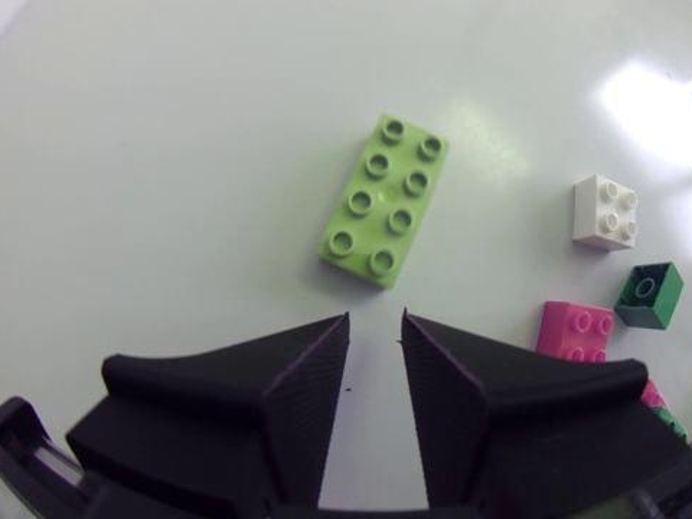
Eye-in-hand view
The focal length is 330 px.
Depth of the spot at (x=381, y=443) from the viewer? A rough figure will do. 0.13 metres
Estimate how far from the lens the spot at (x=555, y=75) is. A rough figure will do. 0.14 metres
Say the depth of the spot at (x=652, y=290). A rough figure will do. 0.11 metres
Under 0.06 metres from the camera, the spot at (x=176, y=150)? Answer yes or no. no
